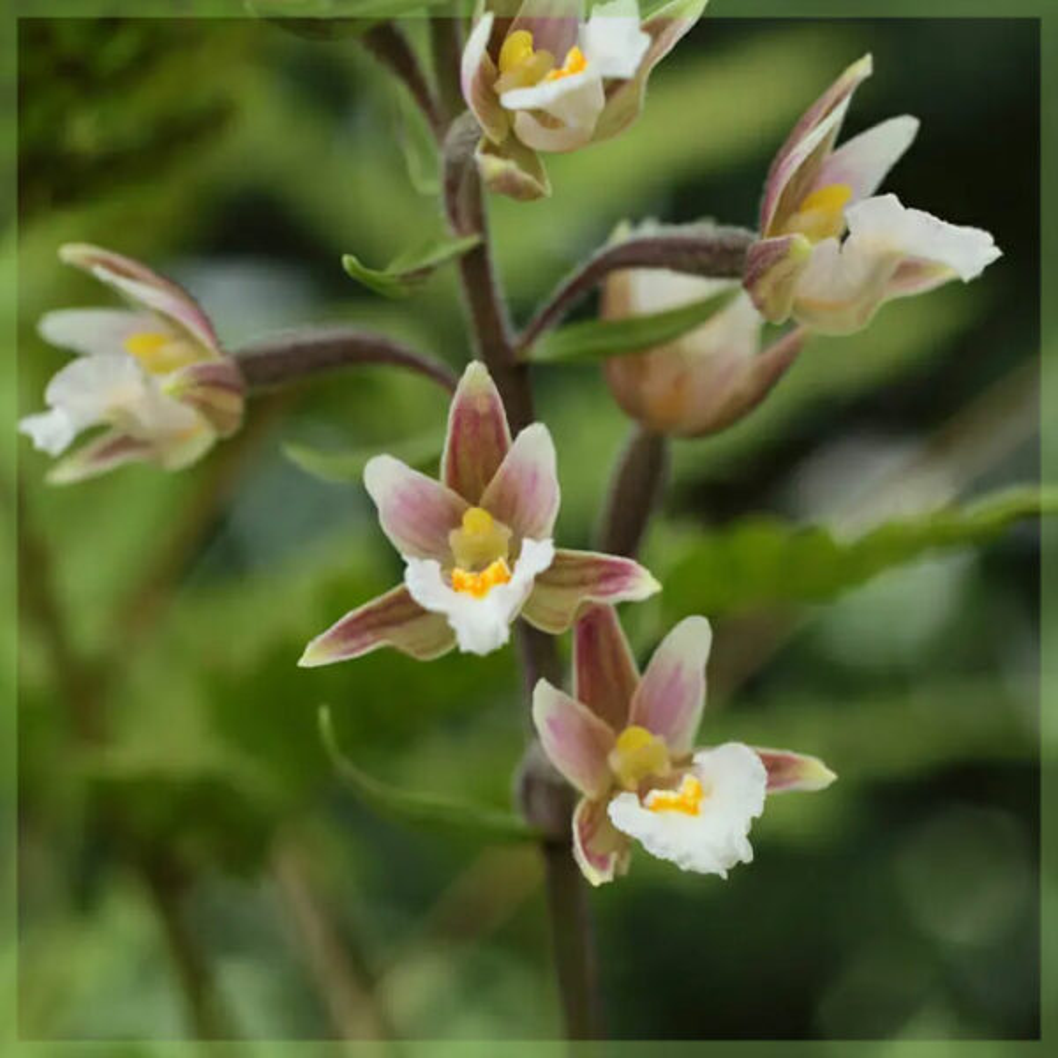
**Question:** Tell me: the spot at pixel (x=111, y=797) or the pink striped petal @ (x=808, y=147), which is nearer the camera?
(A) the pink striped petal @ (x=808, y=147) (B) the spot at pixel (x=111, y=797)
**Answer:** (A)

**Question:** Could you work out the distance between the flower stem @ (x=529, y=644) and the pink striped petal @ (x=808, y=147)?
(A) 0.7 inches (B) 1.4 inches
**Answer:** (B)

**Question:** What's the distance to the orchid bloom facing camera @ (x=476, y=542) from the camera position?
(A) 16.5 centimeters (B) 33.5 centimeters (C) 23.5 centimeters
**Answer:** (A)

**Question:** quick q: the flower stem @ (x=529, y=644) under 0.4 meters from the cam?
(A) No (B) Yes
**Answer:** (B)

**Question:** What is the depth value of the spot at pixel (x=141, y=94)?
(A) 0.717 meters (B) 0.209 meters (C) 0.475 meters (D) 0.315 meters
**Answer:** (B)

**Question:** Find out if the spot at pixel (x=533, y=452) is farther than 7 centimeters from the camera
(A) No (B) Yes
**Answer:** (B)

